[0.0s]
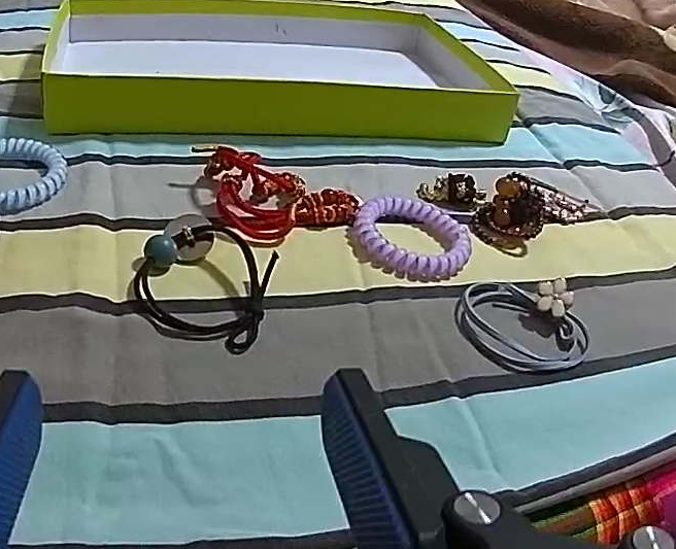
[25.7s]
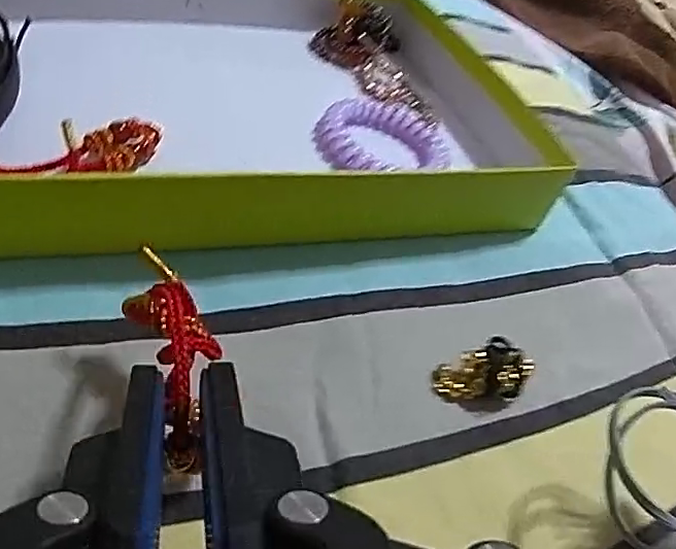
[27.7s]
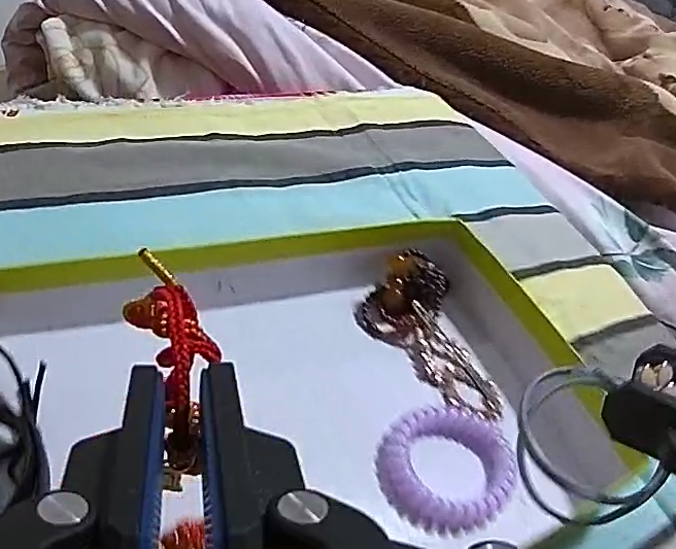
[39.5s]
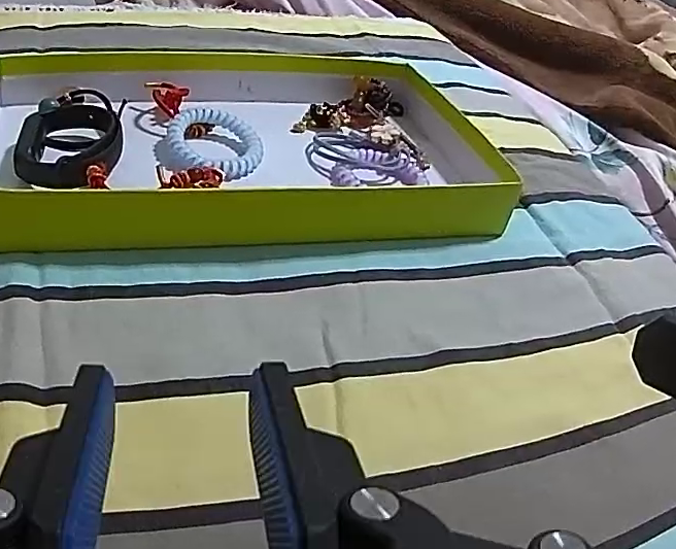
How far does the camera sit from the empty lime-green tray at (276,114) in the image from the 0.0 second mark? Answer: Depth: 12.9 inches.
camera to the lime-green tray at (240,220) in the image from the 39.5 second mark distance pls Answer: 10.8 inches or so.
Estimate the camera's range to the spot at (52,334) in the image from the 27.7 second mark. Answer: It's 8.9 inches away.
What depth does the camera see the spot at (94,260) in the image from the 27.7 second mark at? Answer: Its depth is about 8.9 inches.
